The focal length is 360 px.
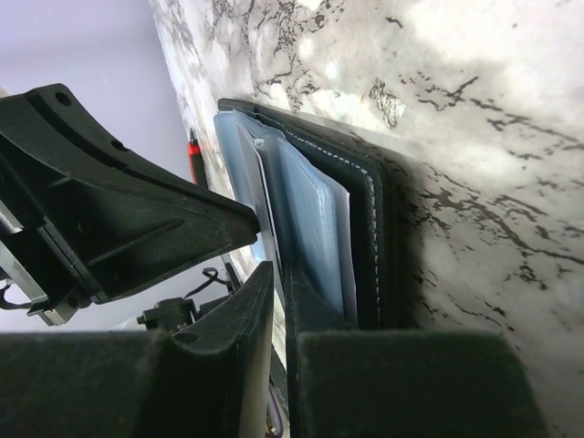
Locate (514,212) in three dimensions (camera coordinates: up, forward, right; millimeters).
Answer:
(1, 52, 32)

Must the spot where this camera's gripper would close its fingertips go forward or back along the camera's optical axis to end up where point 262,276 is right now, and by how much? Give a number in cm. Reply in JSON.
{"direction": "back", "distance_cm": 2.8}

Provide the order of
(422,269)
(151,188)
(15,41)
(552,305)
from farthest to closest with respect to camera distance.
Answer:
(15,41) > (151,188) > (422,269) > (552,305)

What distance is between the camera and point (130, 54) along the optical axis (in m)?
0.610

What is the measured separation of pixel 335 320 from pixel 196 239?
0.363ft

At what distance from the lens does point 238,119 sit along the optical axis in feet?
0.541

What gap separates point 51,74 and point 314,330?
70.1 cm

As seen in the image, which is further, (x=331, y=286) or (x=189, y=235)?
(x=189, y=235)

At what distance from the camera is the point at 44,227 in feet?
0.517

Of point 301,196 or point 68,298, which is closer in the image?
point 301,196

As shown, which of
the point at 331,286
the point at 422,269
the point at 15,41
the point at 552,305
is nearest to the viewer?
the point at 552,305

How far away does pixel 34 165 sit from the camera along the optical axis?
0.152 m

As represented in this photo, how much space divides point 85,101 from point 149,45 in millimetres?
148

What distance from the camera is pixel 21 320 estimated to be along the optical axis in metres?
0.674

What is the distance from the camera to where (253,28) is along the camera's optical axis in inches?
5.37

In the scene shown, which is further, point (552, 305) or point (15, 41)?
point (15, 41)

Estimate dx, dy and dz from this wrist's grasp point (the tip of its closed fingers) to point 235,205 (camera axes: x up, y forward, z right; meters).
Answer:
(0.027, 0.031, -0.023)

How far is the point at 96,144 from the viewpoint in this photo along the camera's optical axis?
0.557ft

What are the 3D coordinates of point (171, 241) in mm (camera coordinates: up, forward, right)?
(-10, 177, -61)

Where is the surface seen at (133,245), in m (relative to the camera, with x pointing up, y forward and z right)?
(-0.012, 0.175, -0.079)

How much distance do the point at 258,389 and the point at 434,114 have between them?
0.240 feet

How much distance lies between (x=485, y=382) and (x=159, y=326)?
0.519 meters

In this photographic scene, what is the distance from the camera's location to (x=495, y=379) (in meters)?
0.031

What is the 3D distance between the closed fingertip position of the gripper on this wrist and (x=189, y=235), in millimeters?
54

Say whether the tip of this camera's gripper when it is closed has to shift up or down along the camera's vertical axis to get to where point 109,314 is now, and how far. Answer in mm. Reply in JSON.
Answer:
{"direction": "down", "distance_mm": 188}

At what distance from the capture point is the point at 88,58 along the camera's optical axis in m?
0.592

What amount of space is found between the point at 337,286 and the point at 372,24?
2.48 inches
